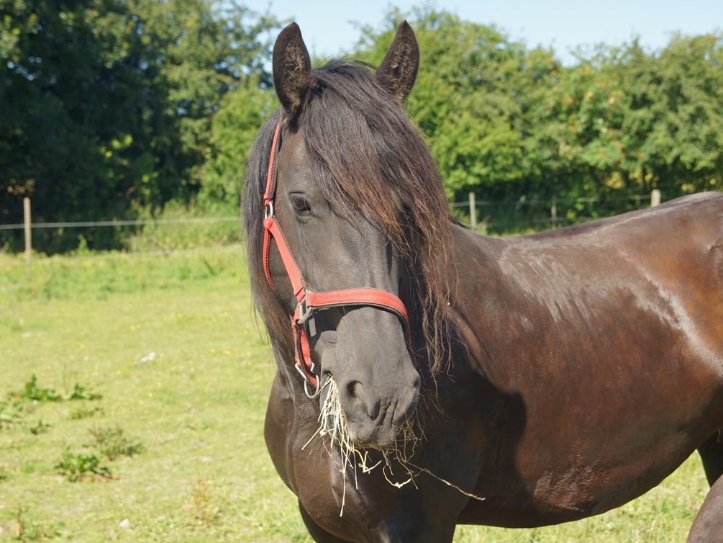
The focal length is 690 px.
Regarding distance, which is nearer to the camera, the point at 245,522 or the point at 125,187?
the point at 245,522

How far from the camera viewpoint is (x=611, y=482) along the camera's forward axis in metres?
2.64

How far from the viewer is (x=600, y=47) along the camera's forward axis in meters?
21.2

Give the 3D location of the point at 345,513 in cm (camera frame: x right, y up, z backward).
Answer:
(-5, -77, -219)

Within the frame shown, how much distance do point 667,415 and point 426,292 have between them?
1.26 metres

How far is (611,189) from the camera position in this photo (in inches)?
829

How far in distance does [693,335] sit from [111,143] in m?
20.1

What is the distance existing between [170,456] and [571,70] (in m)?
19.1

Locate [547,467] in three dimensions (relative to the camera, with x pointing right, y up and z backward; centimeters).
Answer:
(67, -71, -251)

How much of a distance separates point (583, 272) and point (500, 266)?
38 centimetres

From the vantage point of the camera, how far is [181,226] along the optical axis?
1672 cm

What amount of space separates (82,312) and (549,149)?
14.4m

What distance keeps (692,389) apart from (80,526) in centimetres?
353

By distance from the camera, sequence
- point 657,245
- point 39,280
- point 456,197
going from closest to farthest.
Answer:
1. point 657,245
2. point 39,280
3. point 456,197

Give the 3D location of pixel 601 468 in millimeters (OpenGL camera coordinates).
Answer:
(896, -737, -2600)

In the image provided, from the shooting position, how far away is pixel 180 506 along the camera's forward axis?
14.3 feet

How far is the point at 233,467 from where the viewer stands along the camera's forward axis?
509 centimetres

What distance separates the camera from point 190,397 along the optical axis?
22.4 feet

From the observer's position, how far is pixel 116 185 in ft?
67.4

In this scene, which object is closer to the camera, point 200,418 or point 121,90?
point 200,418

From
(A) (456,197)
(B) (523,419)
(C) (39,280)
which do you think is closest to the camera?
(B) (523,419)

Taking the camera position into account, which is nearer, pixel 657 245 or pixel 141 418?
pixel 657 245

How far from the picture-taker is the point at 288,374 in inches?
92.2
